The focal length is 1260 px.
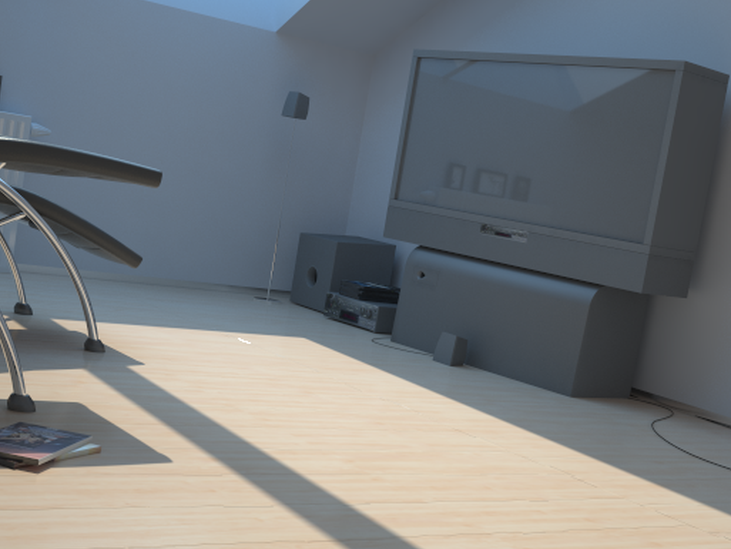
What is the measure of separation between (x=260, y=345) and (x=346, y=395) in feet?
3.21

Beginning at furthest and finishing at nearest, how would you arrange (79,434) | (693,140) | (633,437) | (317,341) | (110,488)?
(317,341)
(693,140)
(633,437)
(79,434)
(110,488)

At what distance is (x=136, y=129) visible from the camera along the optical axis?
690 cm

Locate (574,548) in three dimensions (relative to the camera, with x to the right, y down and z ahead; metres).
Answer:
(0.49, 0.64, 2.90)

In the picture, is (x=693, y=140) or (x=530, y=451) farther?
(x=693, y=140)

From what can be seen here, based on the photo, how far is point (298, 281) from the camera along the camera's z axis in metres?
7.24

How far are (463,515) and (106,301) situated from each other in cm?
334

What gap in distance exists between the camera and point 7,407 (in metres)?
3.42

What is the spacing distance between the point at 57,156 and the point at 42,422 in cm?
71

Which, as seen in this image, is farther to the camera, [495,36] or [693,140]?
[495,36]

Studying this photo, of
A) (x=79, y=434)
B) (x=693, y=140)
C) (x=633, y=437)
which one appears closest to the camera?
(x=79, y=434)

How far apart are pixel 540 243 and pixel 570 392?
0.70 m

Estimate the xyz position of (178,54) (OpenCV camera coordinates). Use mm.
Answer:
(-1009, -1187, 6973)

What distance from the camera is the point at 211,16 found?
705cm

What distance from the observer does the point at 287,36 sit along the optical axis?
24.0 feet

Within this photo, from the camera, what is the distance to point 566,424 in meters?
4.62

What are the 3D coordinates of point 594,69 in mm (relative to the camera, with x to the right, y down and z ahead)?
(991, -884, 5458)

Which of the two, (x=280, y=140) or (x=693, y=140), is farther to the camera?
(x=280, y=140)

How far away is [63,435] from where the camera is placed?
310 centimetres

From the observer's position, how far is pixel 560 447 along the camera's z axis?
13.6ft

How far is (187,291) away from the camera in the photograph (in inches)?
276

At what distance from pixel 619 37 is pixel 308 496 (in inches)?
144

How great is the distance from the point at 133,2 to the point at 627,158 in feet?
9.59
